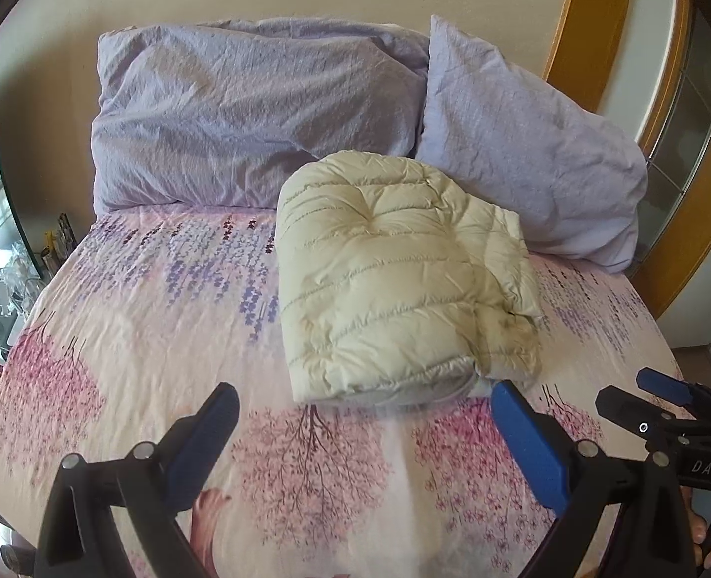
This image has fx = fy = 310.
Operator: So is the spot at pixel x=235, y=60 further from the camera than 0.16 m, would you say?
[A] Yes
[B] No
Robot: [A] Yes
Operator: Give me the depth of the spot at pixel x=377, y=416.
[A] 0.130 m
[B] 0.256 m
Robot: [B] 0.256 m
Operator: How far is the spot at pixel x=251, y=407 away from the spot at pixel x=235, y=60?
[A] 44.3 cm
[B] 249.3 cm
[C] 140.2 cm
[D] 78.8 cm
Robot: [A] 44.3 cm
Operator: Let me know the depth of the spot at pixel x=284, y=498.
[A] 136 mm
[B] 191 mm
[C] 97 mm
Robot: [B] 191 mm
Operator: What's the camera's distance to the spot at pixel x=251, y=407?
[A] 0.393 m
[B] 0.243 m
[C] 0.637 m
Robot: [B] 0.243 m
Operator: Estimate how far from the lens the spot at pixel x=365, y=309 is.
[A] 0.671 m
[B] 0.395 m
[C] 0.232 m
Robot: [C] 0.232 m
